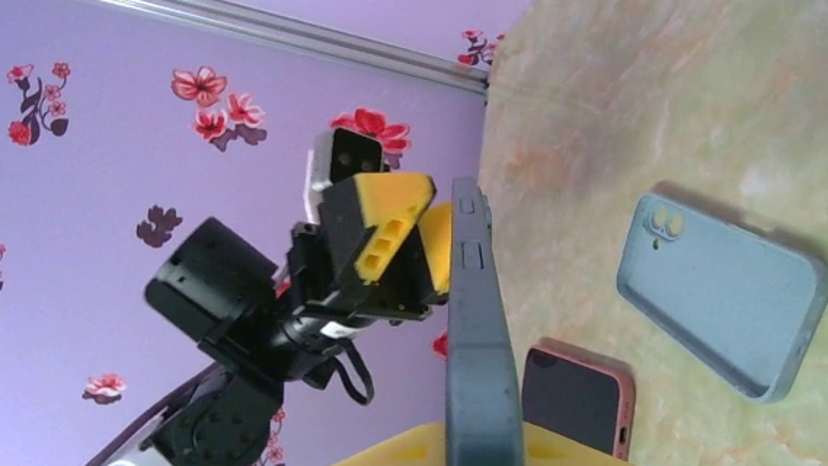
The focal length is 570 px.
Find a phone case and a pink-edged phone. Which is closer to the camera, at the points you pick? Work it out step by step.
Phone case: at (723, 296), depth ≈ 30.5 cm
Pink-edged phone: at (579, 399), depth ≈ 40.7 cm
Comparison: 30.5 < 40.7
Answer: phone case
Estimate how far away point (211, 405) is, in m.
0.36
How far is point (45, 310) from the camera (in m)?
0.68
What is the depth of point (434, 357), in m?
0.82
